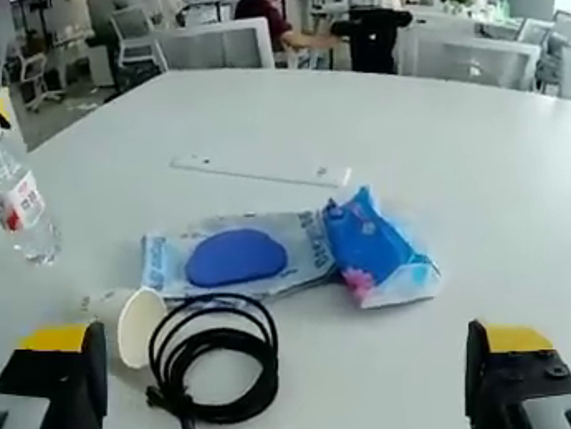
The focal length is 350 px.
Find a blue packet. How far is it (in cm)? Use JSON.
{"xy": [383, 267], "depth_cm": 31.7}
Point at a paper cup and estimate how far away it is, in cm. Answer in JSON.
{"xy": [128, 313], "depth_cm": 27.3}
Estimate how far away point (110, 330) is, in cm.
26.4
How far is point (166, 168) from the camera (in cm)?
60.9
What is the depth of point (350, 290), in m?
0.35
